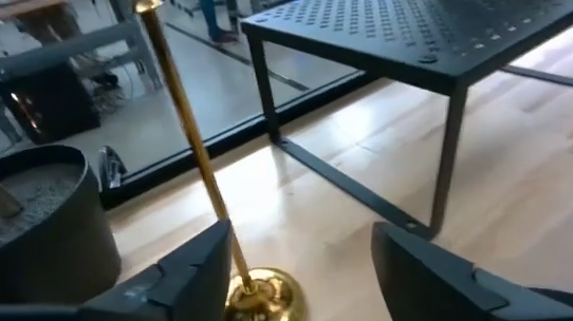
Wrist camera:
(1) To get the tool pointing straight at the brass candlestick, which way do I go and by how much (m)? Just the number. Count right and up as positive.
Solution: -0.013, -0.105
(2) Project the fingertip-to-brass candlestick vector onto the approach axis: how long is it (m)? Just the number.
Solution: 0.090
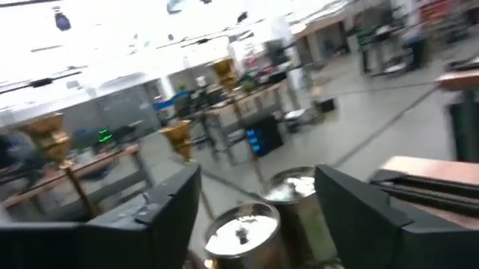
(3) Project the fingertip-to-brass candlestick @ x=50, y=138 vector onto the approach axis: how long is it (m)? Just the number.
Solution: 0.091
